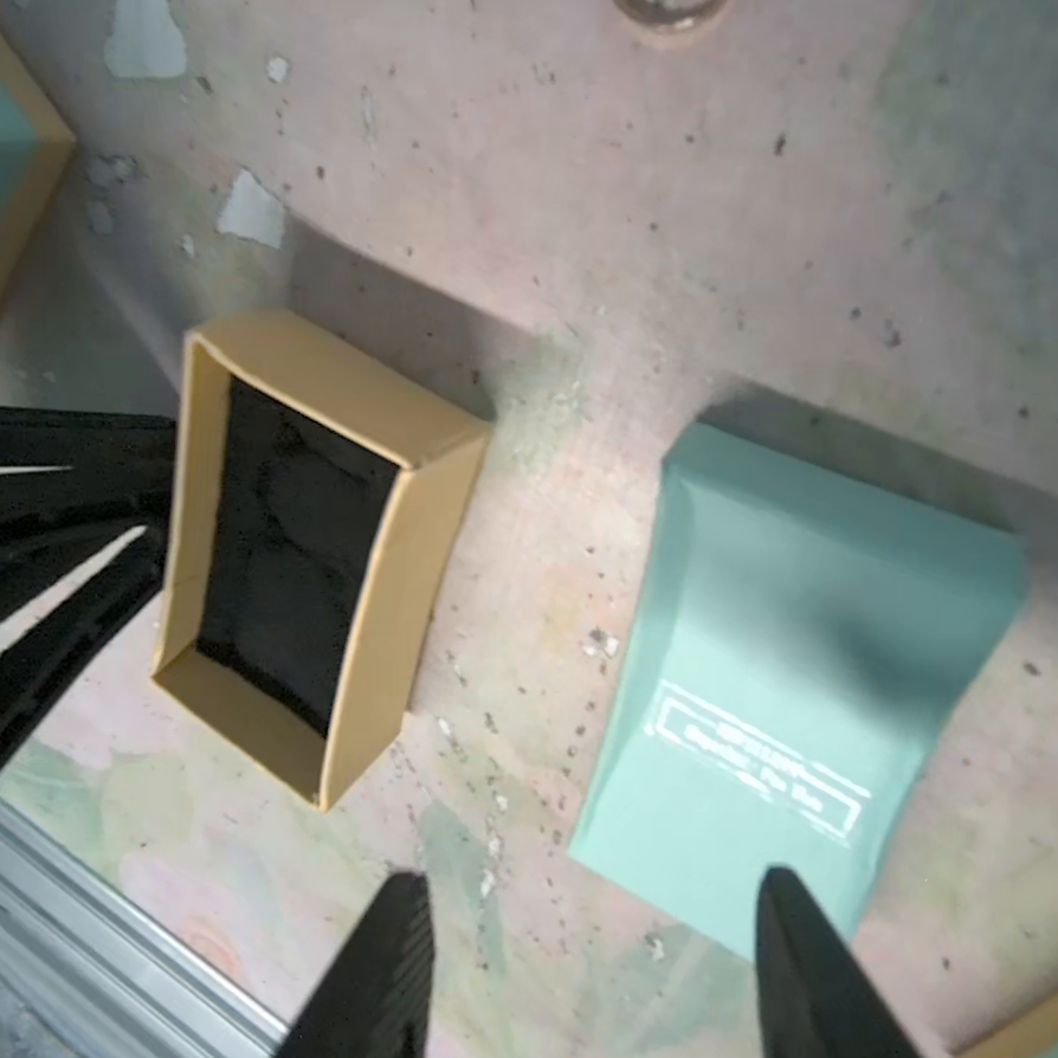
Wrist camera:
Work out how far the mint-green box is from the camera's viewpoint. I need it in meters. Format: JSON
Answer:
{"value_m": 0.118}
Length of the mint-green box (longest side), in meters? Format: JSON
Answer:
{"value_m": 0.080}
